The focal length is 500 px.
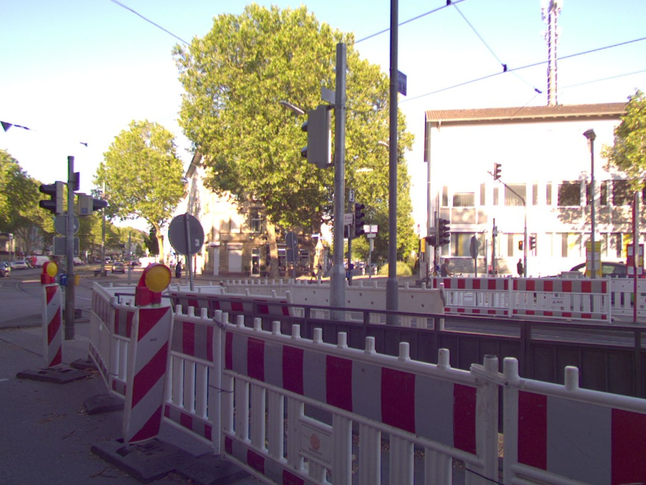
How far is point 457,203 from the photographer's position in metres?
42.9

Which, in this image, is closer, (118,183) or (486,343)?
(486,343)

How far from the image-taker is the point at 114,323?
196 inches

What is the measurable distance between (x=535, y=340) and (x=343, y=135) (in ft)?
22.7

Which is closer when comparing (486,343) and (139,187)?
(486,343)

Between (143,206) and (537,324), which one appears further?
(143,206)

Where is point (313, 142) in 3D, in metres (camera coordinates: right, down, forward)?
(-0.10, -0.98, 5.08)

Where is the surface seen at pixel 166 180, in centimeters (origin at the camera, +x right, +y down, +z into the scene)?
(-1827, -701, 5819)

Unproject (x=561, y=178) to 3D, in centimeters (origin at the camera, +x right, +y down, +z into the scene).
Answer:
(1750, -457, 3670)

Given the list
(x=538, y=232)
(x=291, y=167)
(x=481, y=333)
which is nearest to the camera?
(x=481, y=333)

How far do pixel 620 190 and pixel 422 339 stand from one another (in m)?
33.0

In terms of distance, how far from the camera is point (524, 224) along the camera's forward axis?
3710 cm

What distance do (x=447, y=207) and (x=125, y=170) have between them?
1476 inches

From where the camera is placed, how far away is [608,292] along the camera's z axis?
10714 millimetres

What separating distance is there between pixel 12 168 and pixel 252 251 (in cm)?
4150

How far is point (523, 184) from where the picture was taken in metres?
37.2

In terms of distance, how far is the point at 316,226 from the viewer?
50.1 meters

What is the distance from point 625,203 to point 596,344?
34.2 meters

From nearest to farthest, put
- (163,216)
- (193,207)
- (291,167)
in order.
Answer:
(291,167)
(163,216)
(193,207)

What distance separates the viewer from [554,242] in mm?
36787

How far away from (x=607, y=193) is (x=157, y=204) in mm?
47816

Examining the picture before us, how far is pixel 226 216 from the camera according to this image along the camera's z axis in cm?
5376

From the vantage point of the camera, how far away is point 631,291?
12.1m
